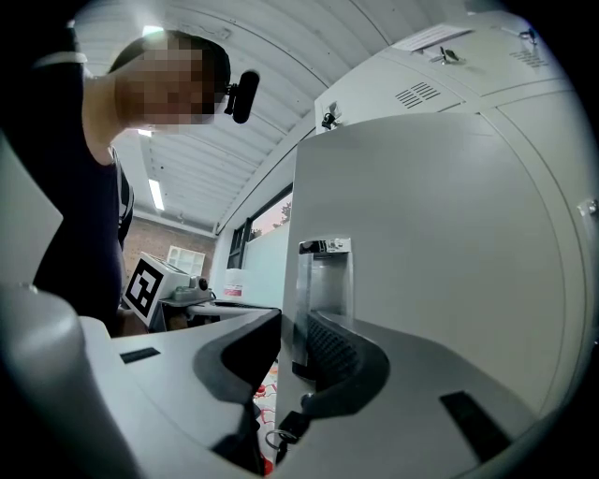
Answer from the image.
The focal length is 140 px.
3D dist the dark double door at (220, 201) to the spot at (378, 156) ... no dark double door in view
distance between the spot at (414, 180) and the spot at (267, 243) ... 2033 mm
direct distance the door at (421, 233)–the spot at (353, 311) ... 73 mm
the spot at (325, 174) depth from viewpoint ... 123 mm
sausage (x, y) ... sausage not visible
